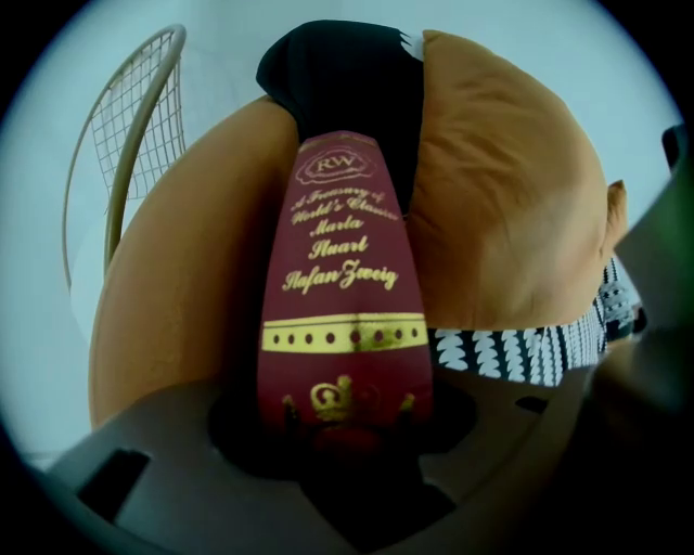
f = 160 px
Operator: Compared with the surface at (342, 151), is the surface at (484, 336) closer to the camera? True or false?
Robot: false
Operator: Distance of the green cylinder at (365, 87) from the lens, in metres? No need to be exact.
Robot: not found
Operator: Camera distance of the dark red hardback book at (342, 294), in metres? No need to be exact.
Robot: about 0.04 metres
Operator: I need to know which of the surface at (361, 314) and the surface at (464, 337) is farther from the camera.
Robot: the surface at (464, 337)
